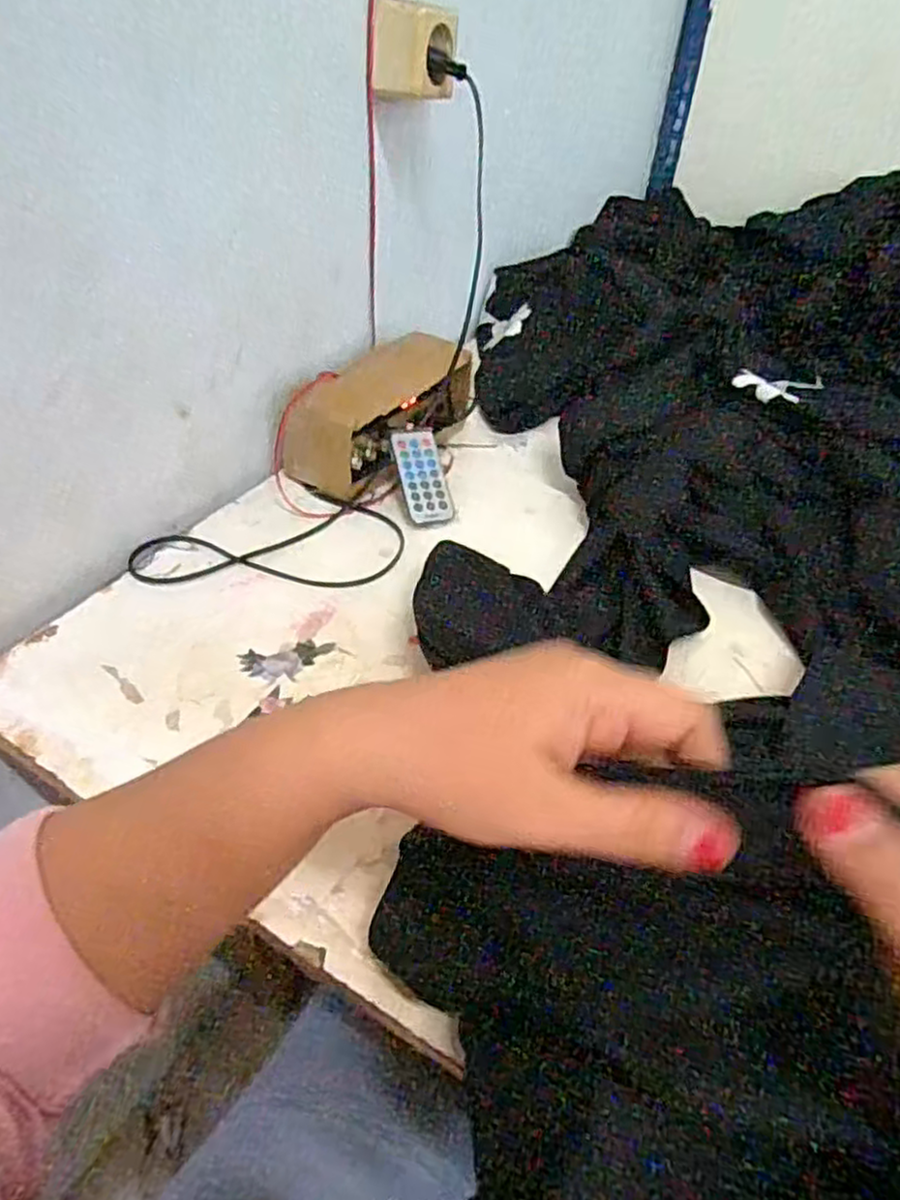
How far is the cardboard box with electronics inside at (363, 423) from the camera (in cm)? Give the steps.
Opposite edges: (290, 478), (466, 348)
Real span parallel to the image plane ≈ 19.4 cm
Apparent span = √((466 − 290)² + (478 − 348)²) = 219 px
Focal length ≈ 730 px
Distance from the camera = focal length × real span / apparent span = 730 × 19.4 / 219 = 64.7 cm
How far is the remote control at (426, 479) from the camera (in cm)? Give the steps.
Opposite edges: (409, 431), (435, 527)
Real span parallel to the image plane ≈ 8.3 cm
Apparent span = √((435 − 409)² + (527 − 431)²) = 99 px
Distance from the camera = focal length × real span / apparent span = 730 × 8.3 / 99 = 61.2 cm
